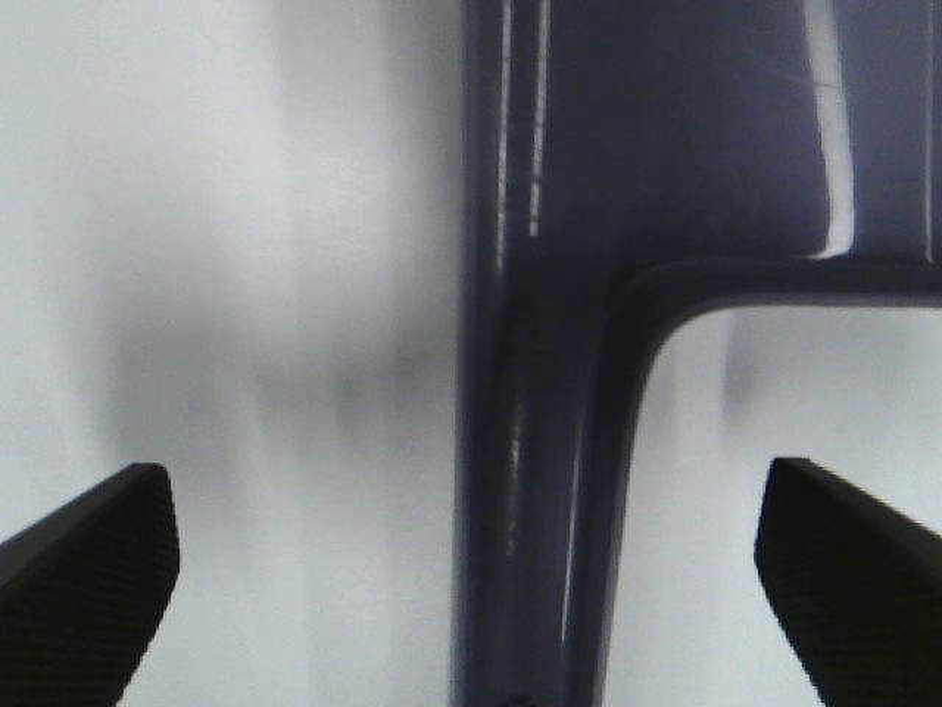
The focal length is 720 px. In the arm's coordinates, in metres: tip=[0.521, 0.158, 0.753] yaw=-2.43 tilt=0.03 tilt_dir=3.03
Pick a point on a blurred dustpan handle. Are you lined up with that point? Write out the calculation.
Blurred dustpan handle: at (533, 444)
Spot straight below the gripper: (461, 403)
Error right in the picture ≈ 0.016 m
Error up in the picture ≈ -0.009 m
Picture right, in the arm's axes = (cos(yaw), sin(yaw)) = (cos(-2.43), sin(-2.43)) = (-0.757, -0.653)
Picture up, in the arm's axes = (-sin(yaw), cos(yaw)) = (0.653, -0.757)
Move = error right × picture right + error up × picture up = 0.016 × (-0.757, -0.653) + (-0.009) × (0.653, -0.757) = (-0.018, -0.004) m
Goal = tip + move = (0.521, 0.158) + (-0.018, -0.004) = (0.503, 0.154) m
Length of the move = √((-0.018)² + (-0.004)²) = 0.018 m
Lined up (within 0.02 m)? 0.018 < 0.02, so yes
